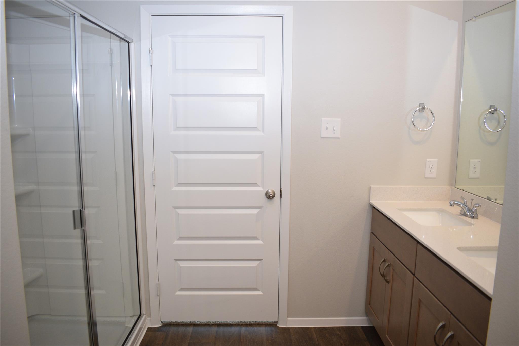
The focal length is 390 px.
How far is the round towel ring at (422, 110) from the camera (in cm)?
247.5
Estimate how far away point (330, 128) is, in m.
2.50
